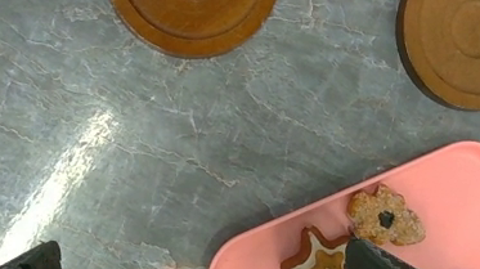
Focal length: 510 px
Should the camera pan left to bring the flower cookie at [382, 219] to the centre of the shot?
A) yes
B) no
B
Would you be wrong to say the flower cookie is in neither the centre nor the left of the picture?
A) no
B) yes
A
